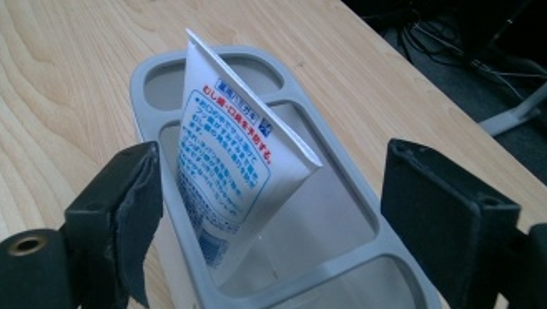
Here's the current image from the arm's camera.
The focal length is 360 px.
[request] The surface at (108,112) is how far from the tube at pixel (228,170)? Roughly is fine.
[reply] about 193 mm
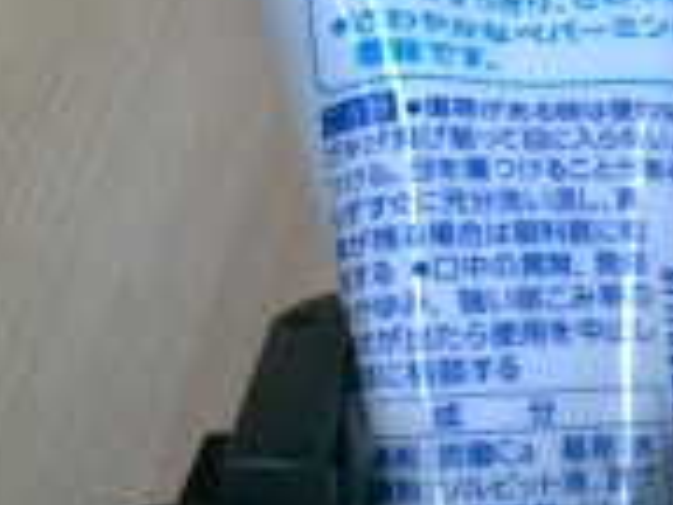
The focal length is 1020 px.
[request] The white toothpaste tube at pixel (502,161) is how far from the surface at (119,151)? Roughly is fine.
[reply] about 114 mm
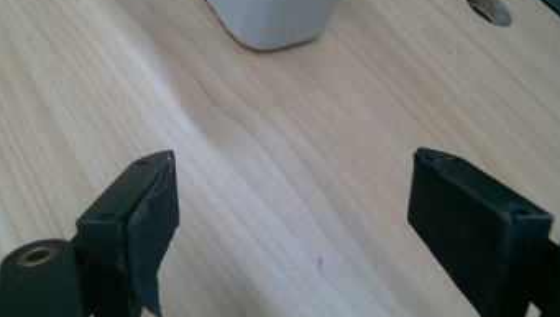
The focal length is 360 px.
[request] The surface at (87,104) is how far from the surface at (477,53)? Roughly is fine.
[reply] about 281 mm
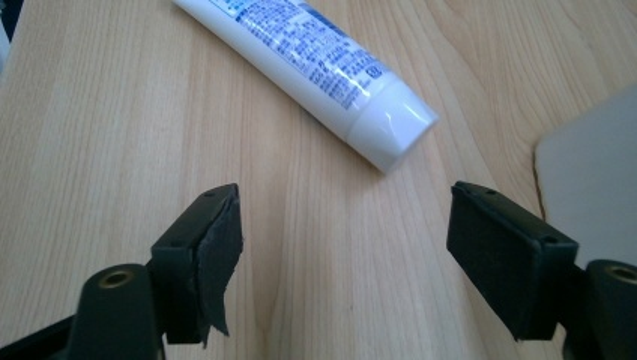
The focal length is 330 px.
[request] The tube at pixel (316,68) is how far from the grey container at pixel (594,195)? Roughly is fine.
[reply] about 141 mm
